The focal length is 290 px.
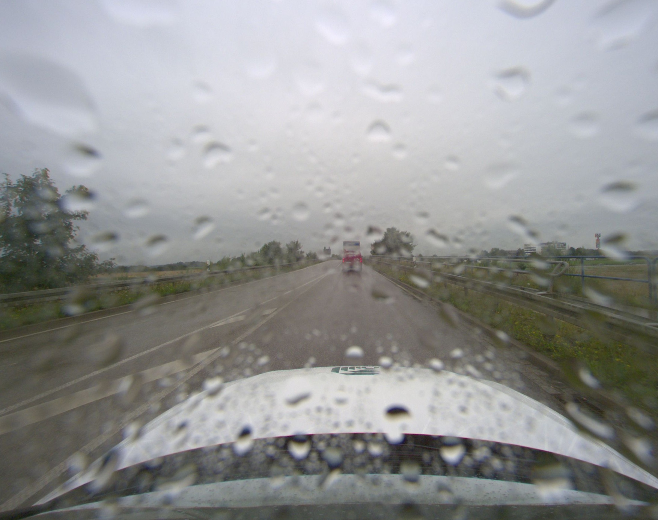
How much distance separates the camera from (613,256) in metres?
7.26

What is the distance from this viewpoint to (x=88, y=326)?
7.67 metres

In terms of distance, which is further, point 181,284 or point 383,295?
point 181,284

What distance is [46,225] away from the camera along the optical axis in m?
11.9

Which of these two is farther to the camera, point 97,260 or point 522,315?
point 97,260

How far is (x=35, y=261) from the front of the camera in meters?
11.9

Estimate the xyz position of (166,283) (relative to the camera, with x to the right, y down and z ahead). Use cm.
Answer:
(-663, 93, 1260)

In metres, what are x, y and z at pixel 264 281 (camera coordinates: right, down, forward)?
(-4.00, 1.32, 18.87)

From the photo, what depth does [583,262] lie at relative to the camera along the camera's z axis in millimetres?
8275

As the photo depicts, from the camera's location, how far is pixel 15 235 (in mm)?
10981

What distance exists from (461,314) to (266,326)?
454 centimetres

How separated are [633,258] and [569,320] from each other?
4900mm

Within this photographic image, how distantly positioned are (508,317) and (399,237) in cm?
4909

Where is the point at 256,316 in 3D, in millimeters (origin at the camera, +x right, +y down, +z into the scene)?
(-1787, 1400, 7516)

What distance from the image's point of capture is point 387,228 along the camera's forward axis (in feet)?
210

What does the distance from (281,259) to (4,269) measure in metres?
32.2

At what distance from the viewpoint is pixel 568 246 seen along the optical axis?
8.97 metres

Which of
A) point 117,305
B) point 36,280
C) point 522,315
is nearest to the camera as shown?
point 522,315

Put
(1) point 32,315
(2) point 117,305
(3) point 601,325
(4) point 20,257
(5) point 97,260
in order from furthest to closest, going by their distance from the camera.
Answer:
(5) point 97,260 > (4) point 20,257 > (2) point 117,305 > (1) point 32,315 > (3) point 601,325

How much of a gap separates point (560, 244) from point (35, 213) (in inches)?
727

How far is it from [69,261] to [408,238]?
49032mm

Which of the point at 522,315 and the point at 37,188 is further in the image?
the point at 37,188

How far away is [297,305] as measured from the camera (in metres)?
9.18
